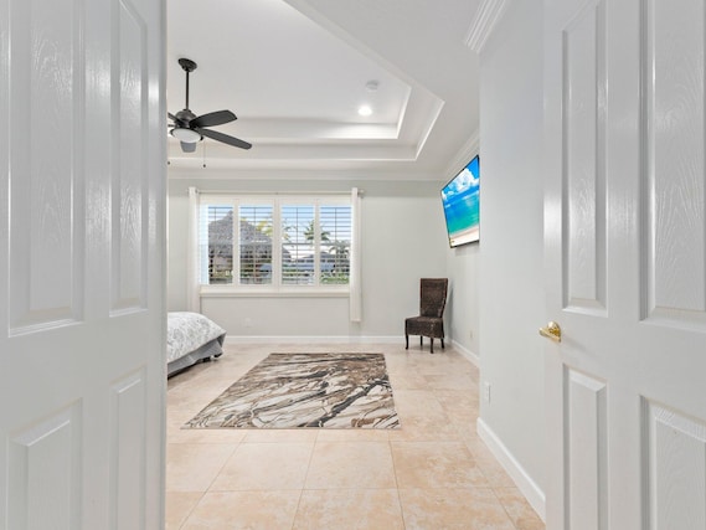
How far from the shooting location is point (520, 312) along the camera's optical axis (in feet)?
5.86

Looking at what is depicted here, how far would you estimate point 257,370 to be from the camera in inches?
156

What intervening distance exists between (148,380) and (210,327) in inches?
139

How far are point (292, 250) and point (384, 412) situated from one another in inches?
135

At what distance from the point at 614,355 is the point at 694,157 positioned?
0.47 metres

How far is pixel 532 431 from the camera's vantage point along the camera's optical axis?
1632 millimetres

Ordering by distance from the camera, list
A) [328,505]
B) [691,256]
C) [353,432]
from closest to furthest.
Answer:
1. [691,256]
2. [328,505]
3. [353,432]

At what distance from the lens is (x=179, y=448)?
223cm

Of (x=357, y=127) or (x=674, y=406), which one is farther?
(x=357, y=127)

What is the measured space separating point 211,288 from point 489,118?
4714mm

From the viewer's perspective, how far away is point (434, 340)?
5421mm

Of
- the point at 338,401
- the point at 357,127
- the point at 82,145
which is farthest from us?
the point at 357,127

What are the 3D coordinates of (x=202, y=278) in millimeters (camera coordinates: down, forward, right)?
(212, 5617, -2306)

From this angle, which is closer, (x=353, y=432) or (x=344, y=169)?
(x=353, y=432)

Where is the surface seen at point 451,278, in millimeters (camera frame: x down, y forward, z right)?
(201, 5182, 1446)

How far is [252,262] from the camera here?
564 centimetres

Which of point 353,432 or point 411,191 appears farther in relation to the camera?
point 411,191

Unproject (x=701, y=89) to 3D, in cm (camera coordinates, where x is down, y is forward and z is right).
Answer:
(-32, 63, 64)

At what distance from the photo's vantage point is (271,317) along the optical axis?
5557 millimetres

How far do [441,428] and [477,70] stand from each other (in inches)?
103

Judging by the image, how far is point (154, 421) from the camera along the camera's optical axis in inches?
44.3

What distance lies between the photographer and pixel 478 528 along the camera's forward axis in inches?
58.0

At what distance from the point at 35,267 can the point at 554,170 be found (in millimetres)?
1320
